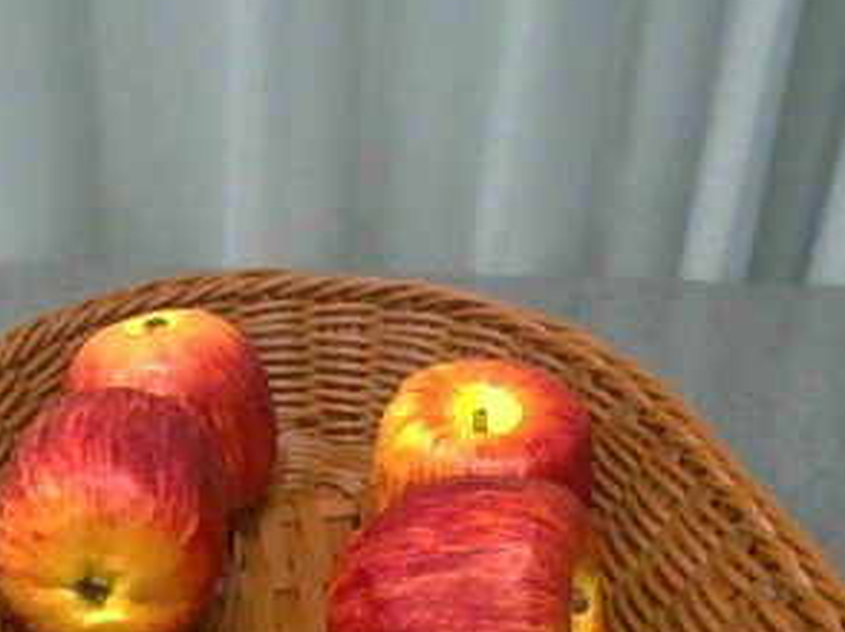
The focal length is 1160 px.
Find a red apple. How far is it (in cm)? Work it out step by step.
Pixel: (194, 359)
Edges: (110, 326), (276, 451)
Span in pixels = √((276 - 110)² + (451 - 326)²) = 208 px
True span ≈ 6.7 cm
Depth = focal length · true span / span in pixels = 1160 · 6.7 / 208 = 37.4 cm
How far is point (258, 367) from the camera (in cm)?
37.6
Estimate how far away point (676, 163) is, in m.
0.636
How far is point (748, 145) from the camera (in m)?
0.612
